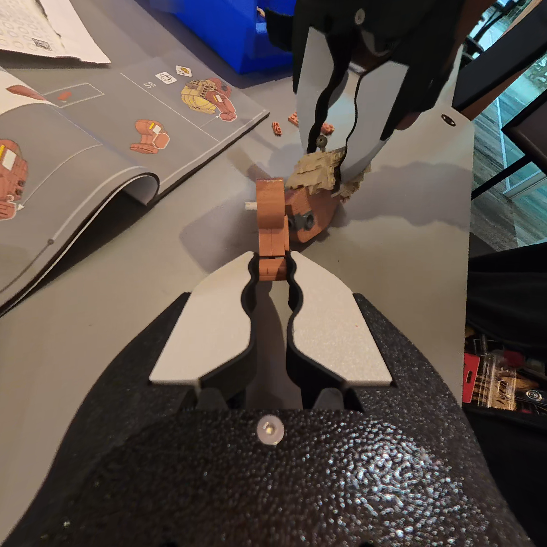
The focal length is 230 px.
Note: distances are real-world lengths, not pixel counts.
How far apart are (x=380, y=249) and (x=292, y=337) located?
7.97 inches

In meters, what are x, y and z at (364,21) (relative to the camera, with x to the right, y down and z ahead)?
(0.050, -0.140, 0.128)

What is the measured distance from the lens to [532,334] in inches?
7.74

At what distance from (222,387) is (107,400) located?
0.028 m

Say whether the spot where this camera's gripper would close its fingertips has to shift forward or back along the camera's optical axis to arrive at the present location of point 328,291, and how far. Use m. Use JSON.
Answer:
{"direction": "back", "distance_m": 0.048}

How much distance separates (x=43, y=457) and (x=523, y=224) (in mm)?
3412

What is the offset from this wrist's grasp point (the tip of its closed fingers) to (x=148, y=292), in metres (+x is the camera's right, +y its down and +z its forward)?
(-0.082, 0.023, 0.009)

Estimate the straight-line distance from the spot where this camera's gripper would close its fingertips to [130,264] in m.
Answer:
0.097

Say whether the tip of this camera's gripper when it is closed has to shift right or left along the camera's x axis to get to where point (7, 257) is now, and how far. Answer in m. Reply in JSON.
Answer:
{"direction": "left", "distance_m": 0.148}

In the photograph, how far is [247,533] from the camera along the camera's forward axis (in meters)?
0.037

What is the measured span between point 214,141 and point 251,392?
0.224 metres

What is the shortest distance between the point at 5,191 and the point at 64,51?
18.1 centimetres

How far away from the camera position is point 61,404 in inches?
4.59

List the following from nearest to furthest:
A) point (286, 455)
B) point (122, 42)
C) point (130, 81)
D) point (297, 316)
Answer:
point (286, 455)
point (297, 316)
point (130, 81)
point (122, 42)

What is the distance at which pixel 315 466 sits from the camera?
0.044m

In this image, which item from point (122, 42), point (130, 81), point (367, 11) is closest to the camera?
point (367, 11)

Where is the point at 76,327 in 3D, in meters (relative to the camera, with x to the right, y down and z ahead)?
(-0.113, 0.031, 0.132)

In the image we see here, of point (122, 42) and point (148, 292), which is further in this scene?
point (122, 42)

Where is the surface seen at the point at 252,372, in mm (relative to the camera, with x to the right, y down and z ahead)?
(-7, 33, 76)

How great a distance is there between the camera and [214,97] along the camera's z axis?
25.4cm

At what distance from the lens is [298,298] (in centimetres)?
9.2

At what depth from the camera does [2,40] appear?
0.606 ft

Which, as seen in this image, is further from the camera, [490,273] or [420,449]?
[490,273]

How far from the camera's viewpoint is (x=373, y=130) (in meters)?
0.161

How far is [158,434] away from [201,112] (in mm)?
279

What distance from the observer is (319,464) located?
4.4cm

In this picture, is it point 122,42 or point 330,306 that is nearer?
point 330,306
